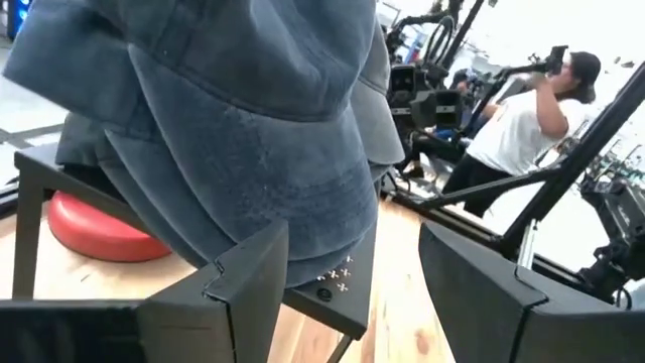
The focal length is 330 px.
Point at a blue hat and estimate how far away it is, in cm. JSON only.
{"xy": [242, 131], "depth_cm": 16.9}
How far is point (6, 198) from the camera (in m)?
0.327
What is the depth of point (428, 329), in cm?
43.8
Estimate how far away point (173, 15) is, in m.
0.141
